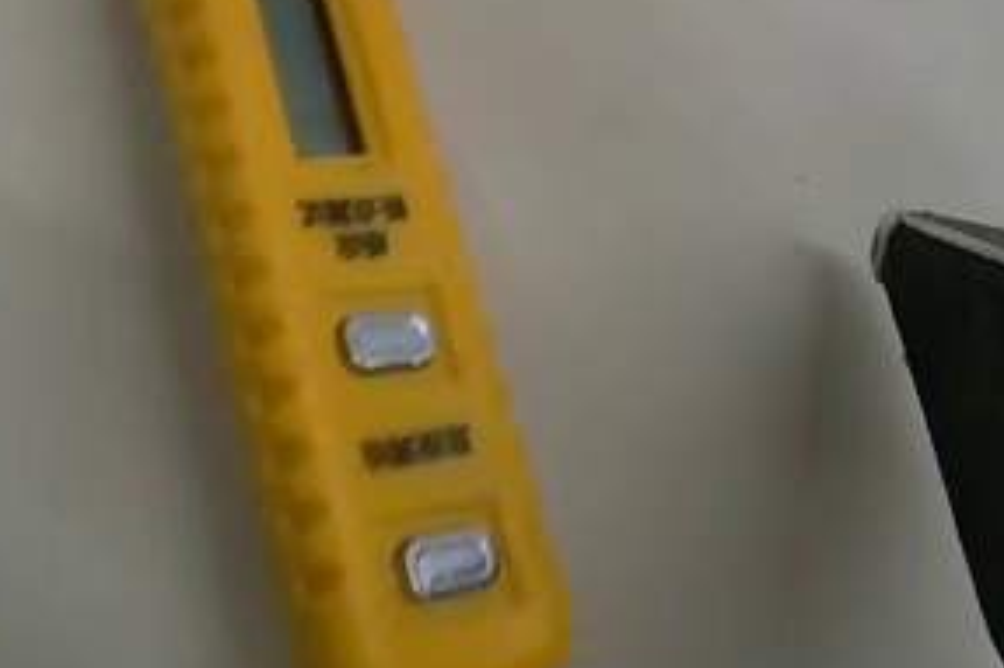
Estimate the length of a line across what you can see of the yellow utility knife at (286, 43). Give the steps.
Real size ≈ 1.8 cm
Endpoints: (162, 73), (397, 18)
Size in pixels = √((397 - 162)² + (73 - 18)²) = 241 px
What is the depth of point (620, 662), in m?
0.095
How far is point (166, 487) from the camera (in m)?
0.097
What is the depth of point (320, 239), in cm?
9.5
